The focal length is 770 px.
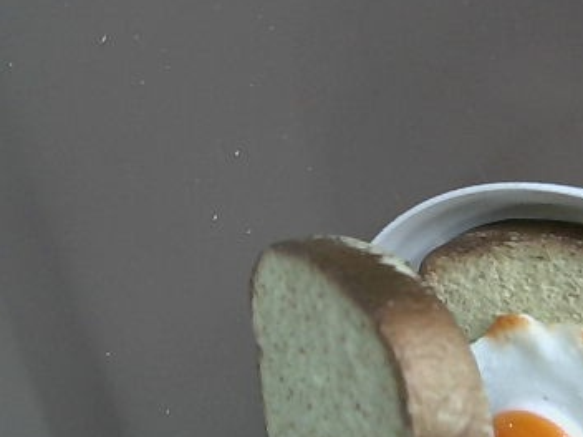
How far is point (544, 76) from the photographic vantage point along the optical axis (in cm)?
23.3

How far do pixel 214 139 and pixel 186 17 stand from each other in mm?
57

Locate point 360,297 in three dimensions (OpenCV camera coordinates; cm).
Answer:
(1.2, 1.4, 13.5)

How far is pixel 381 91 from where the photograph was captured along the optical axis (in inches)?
11.14

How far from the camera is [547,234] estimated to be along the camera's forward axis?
22.8 centimetres

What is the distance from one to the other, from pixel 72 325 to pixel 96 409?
0.062 meters

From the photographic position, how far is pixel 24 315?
0.592m

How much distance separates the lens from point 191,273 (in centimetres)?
41.3

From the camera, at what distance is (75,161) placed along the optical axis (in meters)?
0.467

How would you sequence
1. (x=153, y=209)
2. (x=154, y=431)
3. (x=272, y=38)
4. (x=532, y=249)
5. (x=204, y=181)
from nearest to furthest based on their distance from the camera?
(x=532, y=249) → (x=272, y=38) → (x=204, y=181) → (x=153, y=209) → (x=154, y=431)

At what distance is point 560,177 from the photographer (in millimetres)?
240

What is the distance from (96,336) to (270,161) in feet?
0.766

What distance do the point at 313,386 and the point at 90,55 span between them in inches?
12.15

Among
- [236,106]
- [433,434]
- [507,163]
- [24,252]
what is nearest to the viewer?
[433,434]

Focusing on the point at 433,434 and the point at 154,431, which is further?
the point at 154,431

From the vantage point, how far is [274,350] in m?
0.183

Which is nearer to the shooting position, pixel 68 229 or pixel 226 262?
pixel 226 262

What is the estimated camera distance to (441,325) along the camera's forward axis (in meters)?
0.127

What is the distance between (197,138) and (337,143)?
0.302ft

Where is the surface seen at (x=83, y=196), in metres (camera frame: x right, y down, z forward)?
(-0.123, -0.014, 0.473)

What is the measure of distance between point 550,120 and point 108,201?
0.288m

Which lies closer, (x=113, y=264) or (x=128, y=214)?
(x=128, y=214)

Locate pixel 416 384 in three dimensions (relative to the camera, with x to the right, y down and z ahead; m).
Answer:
(0.020, 0.026, 0.120)
